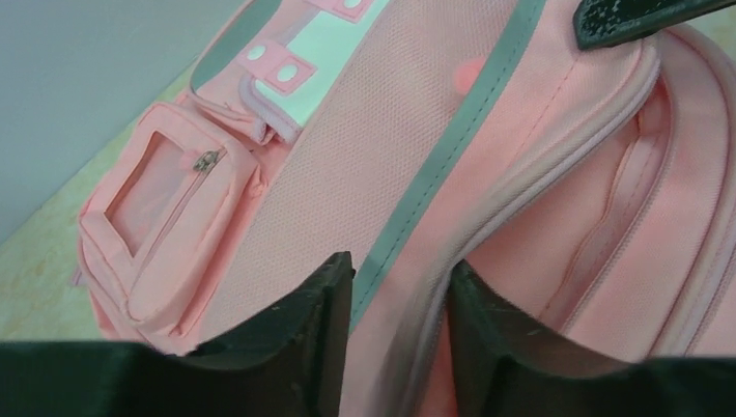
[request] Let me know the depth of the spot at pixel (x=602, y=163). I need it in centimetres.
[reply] 15.8 centimetres.
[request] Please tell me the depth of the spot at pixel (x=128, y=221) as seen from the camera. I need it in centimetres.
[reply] 29.6 centimetres.
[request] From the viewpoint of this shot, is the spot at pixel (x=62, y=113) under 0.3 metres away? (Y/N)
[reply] N.
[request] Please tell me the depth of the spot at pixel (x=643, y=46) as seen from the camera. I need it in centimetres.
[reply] 13.2 centimetres.
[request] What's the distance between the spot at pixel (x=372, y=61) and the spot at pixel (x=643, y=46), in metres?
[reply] 0.107 metres.
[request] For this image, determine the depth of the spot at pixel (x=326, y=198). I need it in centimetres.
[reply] 18.1 centimetres.
